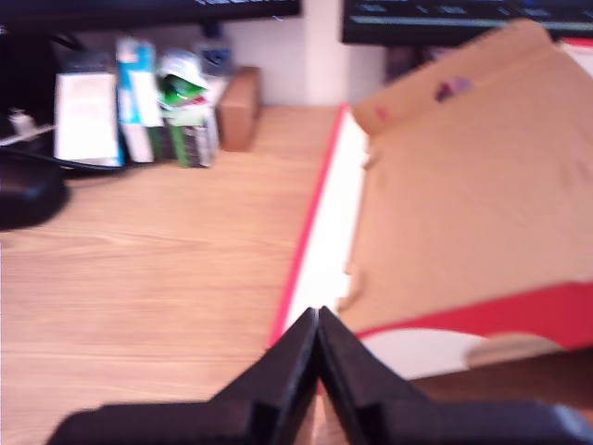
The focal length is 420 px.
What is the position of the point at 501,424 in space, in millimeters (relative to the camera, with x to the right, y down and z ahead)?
(25, 24, 53)

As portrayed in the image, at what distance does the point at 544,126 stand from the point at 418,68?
0.899 feet

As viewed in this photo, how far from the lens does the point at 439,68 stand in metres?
0.441

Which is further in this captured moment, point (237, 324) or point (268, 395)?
point (237, 324)

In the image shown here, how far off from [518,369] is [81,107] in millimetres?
441

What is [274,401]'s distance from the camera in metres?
0.078

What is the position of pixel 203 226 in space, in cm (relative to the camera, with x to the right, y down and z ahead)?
(-9.1, -0.4, 37.0)

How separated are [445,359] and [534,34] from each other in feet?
1.180

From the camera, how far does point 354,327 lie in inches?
9.99

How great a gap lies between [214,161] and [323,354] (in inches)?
15.42

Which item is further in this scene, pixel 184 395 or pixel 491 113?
pixel 491 113

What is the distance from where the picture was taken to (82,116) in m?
0.419

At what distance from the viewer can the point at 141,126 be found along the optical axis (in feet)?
1.399

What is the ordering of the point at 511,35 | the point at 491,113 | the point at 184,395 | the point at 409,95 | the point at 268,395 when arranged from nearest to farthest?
the point at 268,395
the point at 184,395
the point at 491,113
the point at 511,35
the point at 409,95

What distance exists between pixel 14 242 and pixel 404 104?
0.399 metres

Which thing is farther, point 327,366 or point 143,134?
point 143,134

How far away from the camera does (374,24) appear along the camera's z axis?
0.438 meters

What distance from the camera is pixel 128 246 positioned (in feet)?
1.143

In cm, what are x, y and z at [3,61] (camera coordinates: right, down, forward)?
(-33.7, -18.9, 46.4)

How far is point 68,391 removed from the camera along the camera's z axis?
0.793 feet

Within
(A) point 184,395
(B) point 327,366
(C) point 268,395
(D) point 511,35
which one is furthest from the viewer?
(D) point 511,35

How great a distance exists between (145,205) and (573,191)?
0.342m

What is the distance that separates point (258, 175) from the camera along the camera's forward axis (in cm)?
44.4
